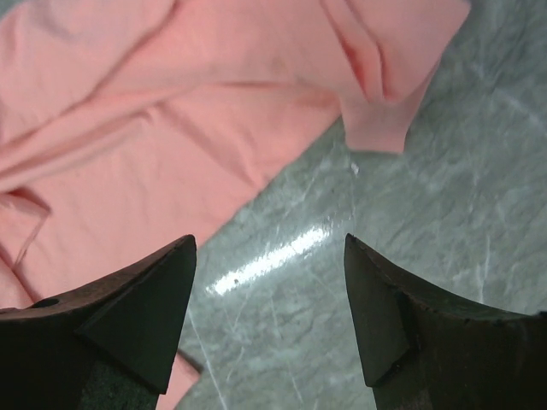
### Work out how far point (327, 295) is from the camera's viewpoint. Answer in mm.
260 millimeters

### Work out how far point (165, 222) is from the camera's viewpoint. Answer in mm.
265 millimeters

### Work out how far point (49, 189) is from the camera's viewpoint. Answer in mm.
276 millimeters

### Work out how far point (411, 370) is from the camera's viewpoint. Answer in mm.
72 millimeters

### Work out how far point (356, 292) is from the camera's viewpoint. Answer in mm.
125 millimeters

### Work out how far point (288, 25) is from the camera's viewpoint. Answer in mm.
150 millimeters

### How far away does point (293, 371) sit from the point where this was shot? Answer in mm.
289 millimeters

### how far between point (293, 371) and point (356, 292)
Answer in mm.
200 millimeters

